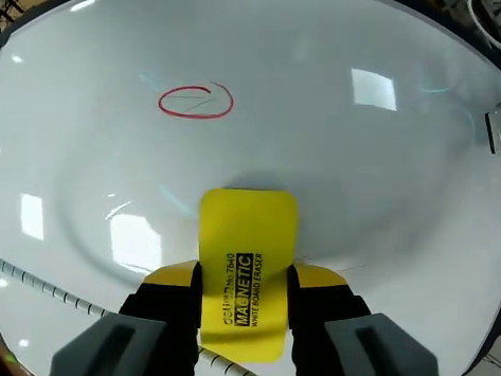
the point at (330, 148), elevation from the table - 0 mm.
